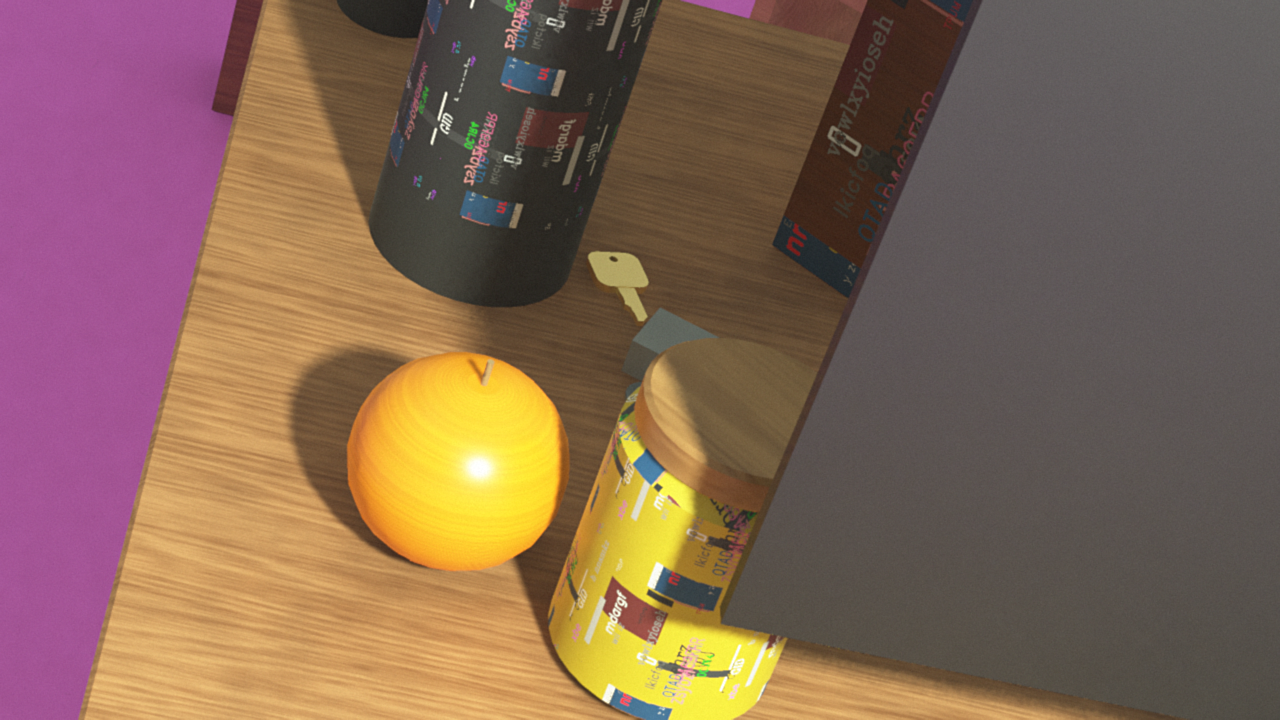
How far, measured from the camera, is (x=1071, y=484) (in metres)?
0.835

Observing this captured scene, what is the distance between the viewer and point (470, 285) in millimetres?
1109

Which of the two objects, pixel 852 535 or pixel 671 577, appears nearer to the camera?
pixel 852 535

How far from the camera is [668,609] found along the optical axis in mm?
916

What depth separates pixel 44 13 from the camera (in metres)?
2.682

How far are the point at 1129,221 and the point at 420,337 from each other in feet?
1.271

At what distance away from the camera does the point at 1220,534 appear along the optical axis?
848 millimetres

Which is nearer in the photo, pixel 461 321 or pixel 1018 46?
pixel 1018 46

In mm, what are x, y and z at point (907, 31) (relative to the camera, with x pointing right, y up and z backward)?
(111, 136, -1129)

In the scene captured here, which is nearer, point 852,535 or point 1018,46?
point 1018,46

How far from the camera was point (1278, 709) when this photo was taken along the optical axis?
0.896 metres

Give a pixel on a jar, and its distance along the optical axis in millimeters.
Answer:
(678, 534), 899 millimeters

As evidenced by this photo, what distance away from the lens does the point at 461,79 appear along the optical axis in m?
1.059

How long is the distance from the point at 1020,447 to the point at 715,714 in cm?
18.1

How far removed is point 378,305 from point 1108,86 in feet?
1.389

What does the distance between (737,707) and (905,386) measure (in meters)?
0.190

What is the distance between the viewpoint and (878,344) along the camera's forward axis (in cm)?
80.1

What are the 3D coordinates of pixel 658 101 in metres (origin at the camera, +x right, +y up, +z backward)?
(0.009, 0.121, -1.280)
